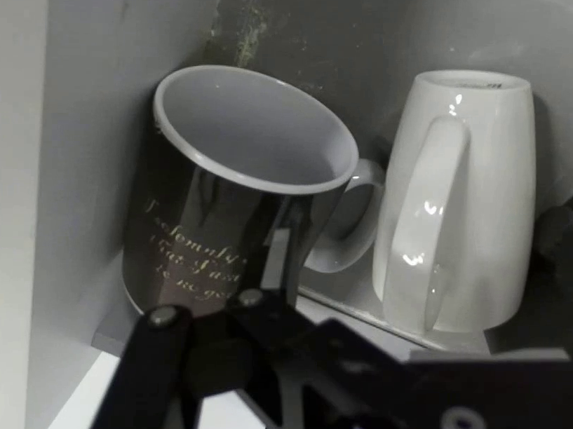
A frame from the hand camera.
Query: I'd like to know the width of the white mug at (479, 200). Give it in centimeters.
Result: Approx. 6.4 cm.
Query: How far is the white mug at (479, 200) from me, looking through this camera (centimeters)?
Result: Approx. 18.6 cm.
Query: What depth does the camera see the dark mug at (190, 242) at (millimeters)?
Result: Approx. 188 mm.
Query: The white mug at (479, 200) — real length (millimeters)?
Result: Approx. 113 mm.
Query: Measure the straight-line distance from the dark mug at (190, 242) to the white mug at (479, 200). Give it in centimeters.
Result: Approx. 11.4 cm.
